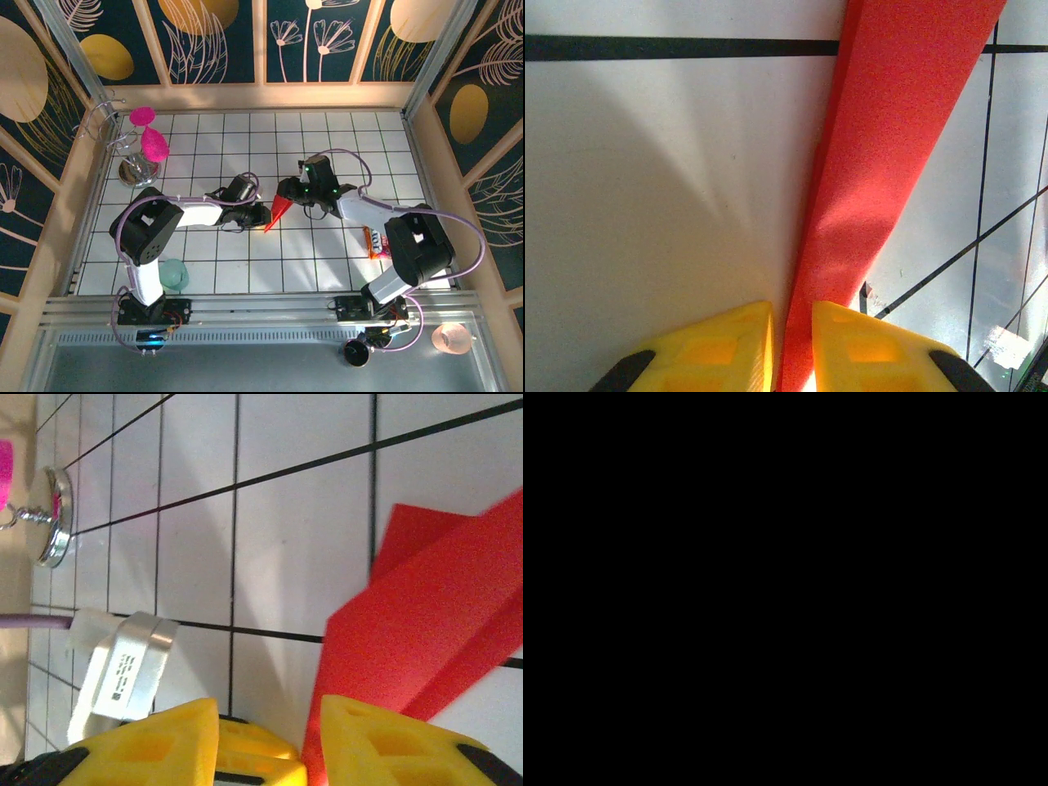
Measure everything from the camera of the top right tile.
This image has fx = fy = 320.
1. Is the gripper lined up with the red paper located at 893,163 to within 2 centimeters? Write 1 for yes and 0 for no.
0
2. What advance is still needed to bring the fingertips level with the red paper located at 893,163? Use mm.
31 millimeters.
